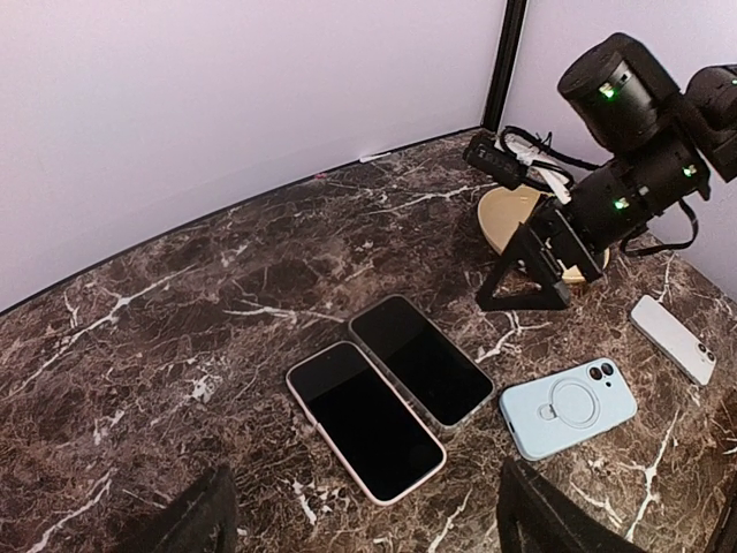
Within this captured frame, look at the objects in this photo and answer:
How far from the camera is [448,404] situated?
0.337m

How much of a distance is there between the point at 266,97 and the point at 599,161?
0.632 metres

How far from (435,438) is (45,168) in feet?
1.680

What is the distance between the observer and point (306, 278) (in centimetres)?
45.0

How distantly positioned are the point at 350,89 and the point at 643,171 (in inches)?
18.39

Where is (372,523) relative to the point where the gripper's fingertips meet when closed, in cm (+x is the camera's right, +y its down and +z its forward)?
(0.8, 13.8, 17.6)

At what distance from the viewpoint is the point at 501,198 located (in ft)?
1.800

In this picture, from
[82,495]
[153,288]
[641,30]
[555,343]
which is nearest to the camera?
[82,495]

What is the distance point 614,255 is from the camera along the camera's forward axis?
514 millimetres

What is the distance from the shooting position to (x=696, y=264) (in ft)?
1.818

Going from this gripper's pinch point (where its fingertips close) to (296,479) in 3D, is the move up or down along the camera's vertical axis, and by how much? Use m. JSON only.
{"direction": "down", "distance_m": 0.110}

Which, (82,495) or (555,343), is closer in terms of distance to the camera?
(82,495)

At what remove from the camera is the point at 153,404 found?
324 mm

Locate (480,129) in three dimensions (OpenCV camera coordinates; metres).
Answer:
(0.259, -0.315, 0.773)

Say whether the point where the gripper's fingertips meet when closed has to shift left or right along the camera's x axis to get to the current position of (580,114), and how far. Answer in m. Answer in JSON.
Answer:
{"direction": "right", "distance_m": 0.145}

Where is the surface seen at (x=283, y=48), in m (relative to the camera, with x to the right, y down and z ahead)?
(-0.101, -0.308, 0.464)

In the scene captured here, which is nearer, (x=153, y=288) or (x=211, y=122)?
(x=153, y=288)

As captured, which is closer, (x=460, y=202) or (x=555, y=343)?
(x=555, y=343)

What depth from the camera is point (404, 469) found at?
29.2 cm

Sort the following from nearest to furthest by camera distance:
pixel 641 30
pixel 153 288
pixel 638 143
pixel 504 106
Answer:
pixel 638 143 < pixel 153 288 < pixel 641 30 < pixel 504 106

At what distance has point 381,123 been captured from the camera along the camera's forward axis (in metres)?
0.658

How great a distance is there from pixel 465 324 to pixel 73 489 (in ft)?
1.398

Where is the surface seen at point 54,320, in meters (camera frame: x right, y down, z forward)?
(-0.368, 0.051, 0.378)

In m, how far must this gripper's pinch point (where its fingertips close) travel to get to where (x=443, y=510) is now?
0.237

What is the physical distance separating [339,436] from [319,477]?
0.039 meters

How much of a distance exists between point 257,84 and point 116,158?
0.208 metres

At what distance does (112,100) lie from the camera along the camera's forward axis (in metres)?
0.366
